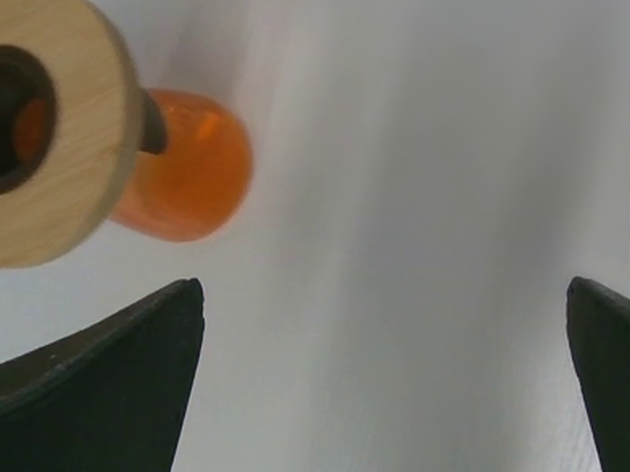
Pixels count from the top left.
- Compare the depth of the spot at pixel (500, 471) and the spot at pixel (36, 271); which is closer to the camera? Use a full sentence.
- Of the two, the spot at pixel (500, 471) and the spot at pixel (36, 271), the one nearest the camera is the spot at pixel (500, 471).
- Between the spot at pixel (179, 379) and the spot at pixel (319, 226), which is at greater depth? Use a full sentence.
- In terms of distance to the camera, between the spot at pixel (179, 379) and the spot at pixel (319, 226) the larger belongs to the spot at pixel (319, 226).
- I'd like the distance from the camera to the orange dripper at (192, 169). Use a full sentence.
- Relative to the camera, the orange dripper at (192, 169) sits at a depth of 13 inches.
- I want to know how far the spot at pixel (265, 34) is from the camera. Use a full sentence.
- The distance from the camera to the spot at pixel (265, 34) comes out to 15 inches.
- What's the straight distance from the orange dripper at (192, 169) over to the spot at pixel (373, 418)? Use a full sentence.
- The distance separating the orange dripper at (192, 169) and the spot at pixel (373, 418) is roughly 7 inches.
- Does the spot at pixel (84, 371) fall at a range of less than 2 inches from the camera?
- nope
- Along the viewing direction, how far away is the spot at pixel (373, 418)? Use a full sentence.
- The camera depth at the spot at pixel (373, 418) is 14 inches.
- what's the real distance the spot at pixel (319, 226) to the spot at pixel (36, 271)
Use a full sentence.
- A straight line from the spot at pixel (319, 226) to the spot at pixel (36, 271) would be 8 inches long.
